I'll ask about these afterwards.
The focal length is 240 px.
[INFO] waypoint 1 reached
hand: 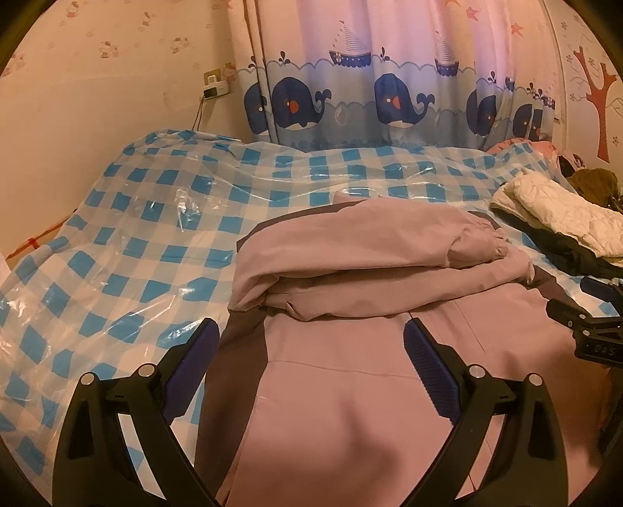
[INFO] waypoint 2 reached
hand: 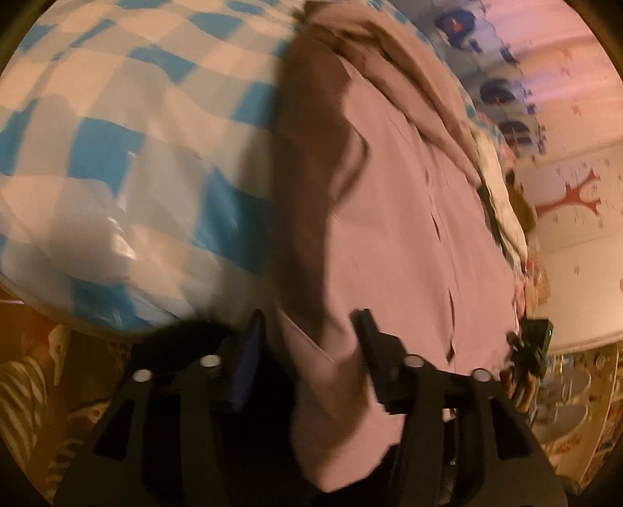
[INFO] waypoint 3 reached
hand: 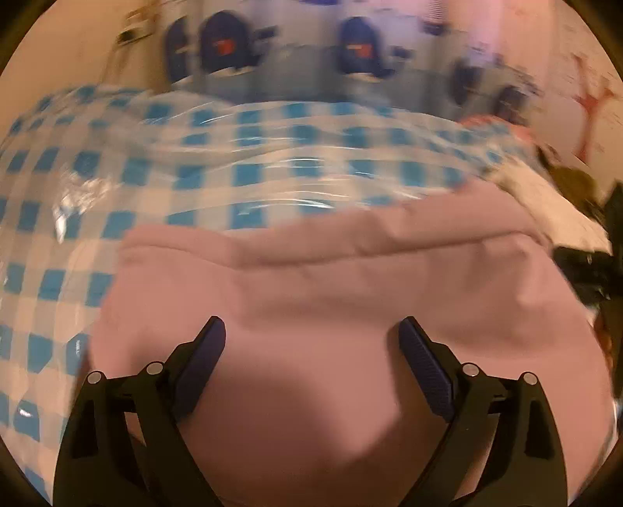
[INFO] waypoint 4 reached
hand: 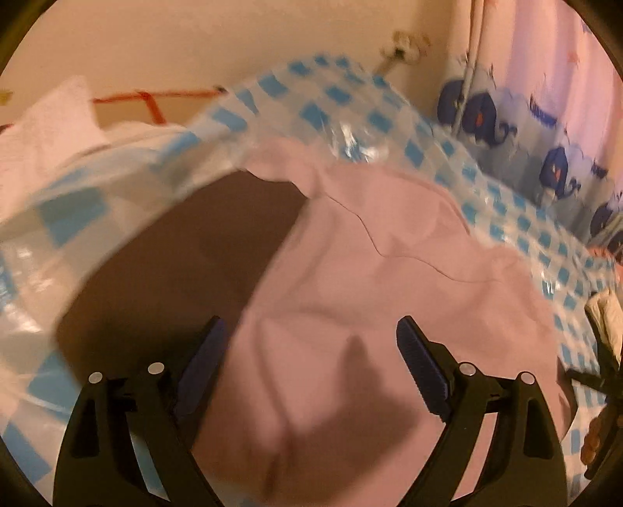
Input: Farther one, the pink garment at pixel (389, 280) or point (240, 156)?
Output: point (240, 156)
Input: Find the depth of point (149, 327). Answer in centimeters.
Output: 9.7 centimetres
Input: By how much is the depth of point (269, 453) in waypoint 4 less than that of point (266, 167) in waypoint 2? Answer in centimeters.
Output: 7.5 centimetres
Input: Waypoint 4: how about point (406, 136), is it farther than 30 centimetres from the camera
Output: yes
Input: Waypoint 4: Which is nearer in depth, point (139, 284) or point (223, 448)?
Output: point (223, 448)
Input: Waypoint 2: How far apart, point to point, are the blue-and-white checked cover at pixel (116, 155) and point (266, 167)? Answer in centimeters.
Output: 10.5 centimetres
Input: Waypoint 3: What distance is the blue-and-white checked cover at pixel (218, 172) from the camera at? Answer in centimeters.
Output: 40.1 centimetres
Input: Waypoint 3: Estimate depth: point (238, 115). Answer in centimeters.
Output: 46.4 centimetres
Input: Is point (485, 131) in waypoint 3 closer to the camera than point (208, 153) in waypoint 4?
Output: no
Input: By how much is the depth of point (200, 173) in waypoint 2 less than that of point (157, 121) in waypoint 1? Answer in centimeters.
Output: 77.3 centimetres
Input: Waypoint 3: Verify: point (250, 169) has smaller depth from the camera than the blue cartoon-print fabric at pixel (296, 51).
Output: yes
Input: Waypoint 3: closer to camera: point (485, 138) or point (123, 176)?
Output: point (123, 176)
